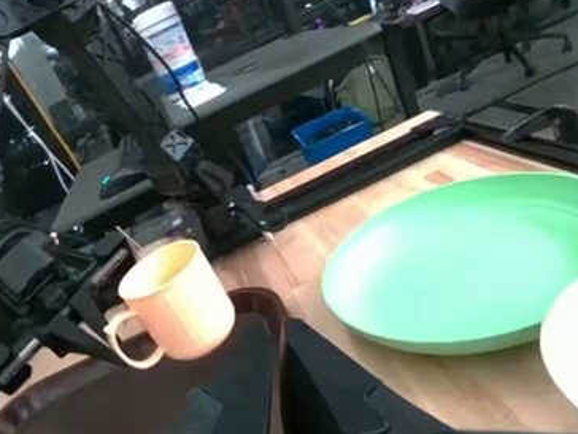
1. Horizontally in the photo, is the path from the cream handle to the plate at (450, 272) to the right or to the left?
right
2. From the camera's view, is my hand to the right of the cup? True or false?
true
